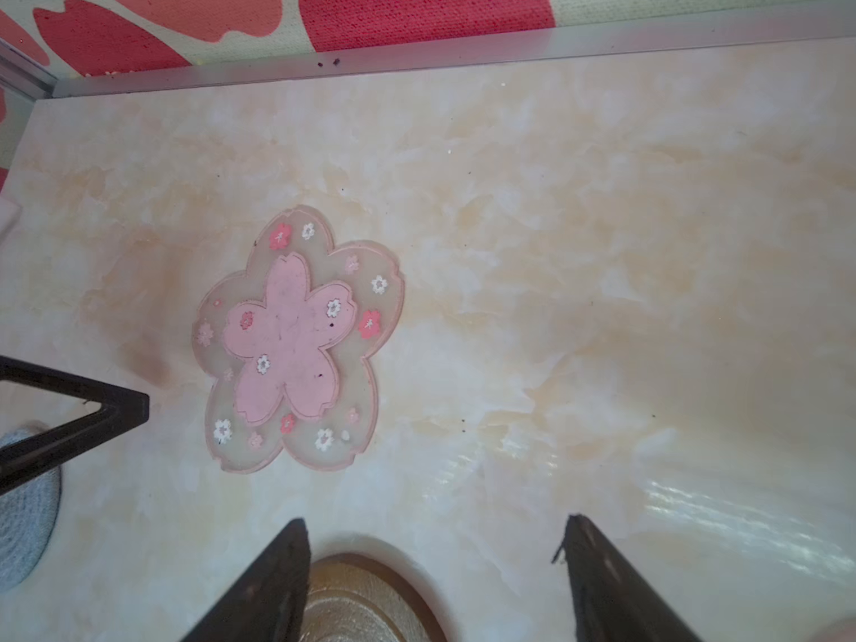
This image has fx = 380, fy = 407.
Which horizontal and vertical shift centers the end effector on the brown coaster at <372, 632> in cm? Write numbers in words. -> Left: three centimetres; down: eleven centimetres.
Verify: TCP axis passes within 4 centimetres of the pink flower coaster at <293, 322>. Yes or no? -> No.
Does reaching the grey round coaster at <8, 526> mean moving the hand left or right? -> Left.
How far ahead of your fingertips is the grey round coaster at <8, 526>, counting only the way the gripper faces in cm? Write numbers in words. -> Thirteen centimetres.
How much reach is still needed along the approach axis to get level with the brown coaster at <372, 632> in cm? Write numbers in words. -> Three centimetres.
